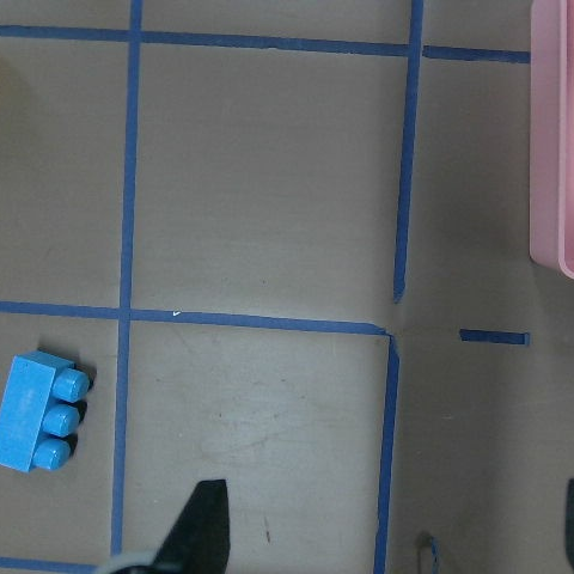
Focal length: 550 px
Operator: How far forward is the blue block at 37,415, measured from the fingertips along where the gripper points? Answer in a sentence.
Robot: The remaining forward travel before the fingers are even with the blue block at 37,415 is 297 mm.
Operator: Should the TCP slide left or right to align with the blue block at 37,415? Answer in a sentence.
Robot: The lateral correction needed for the blue block at 37,415 is to the left.
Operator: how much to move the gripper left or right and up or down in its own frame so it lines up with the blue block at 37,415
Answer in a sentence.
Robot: To line the gripper up with the blue block at 37,415 in its own frame, it should move 285 mm to the left and 83 mm down.
